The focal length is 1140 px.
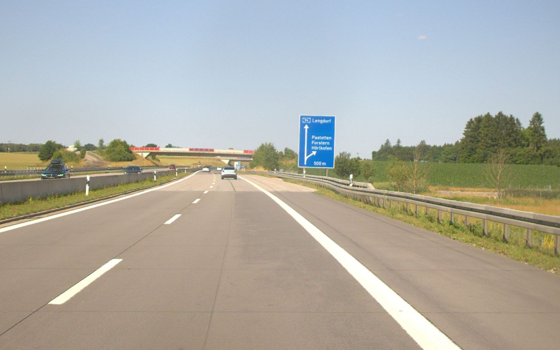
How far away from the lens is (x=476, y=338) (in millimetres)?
10246

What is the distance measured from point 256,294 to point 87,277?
2.92 metres

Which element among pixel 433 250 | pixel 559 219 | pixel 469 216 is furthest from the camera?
pixel 469 216

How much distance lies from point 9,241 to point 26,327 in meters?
12.0

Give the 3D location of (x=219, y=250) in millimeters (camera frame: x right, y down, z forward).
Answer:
(-1081, 1334, 20193)

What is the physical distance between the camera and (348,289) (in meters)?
14.1

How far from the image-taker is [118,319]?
1120 centimetres

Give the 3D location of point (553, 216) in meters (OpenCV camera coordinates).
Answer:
(4.61, 0.69, 19.24)

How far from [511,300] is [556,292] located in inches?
40.7

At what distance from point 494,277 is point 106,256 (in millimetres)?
6583

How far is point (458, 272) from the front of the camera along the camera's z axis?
16511 millimetres

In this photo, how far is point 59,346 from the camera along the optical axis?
9.52m

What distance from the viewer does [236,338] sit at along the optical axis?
33.1 ft

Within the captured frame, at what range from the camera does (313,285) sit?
14.6 meters

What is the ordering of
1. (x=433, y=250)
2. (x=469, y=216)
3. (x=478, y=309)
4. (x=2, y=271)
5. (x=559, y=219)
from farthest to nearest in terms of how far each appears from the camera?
1. (x=469, y=216)
2. (x=433, y=250)
3. (x=559, y=219)
4. (x=2, y=271)
5. (x=478, y=309)

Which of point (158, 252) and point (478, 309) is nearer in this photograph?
point (478, 309)

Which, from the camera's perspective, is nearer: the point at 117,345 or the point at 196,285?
the point at 117,345

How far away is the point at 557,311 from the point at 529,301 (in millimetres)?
843

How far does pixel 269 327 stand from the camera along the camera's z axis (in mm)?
10697

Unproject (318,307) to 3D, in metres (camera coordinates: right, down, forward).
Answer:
(0.42, 1.43, 12.27)

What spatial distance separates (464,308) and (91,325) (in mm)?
4139

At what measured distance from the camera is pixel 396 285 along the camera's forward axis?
1454 centimetres

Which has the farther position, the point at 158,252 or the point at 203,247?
the point at 203,247
